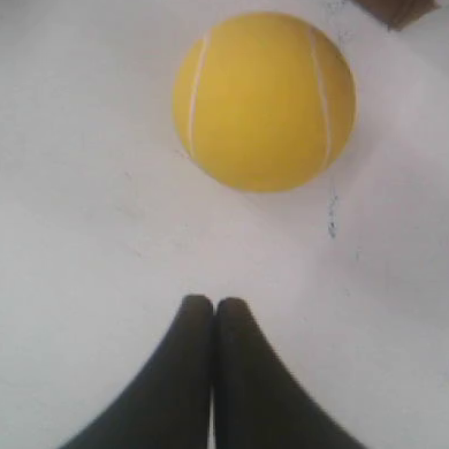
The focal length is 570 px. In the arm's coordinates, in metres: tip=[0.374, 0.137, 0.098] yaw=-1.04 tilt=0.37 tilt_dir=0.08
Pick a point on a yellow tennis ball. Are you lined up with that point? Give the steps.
Yellow tennis ball: pixel (264, 92)
Going straight down, the gripper lands at: (167, 271)
Error right in the picture ≈ 0.021 m
Error up in the picture ≈ 0.059 m
Picture right, in the arm's axes = (cos(yaw), sin(yaw)) = (cos(-1.04), sin(-1.04)) = (0.506, -0.862)
Picture up, in the arm's axes = (-sin(yaw), cos(yaw)) = (0.862, 0.506)
Move = error right × picture right + error up × picture up = 0.021 × (0.506, -0.862) + 0.059 × (0.862, 0.506) = (0.061, 0.012) m
Goal = tip + move = (0.374, 0.137) + (0.061, 0.012) = (0.435, 0.149) m
Length of the move = √(0.061² + 0.012²) = 0.062 m
Lined up (within 0.02 m)? 0.062 ≥ 0.02, so no
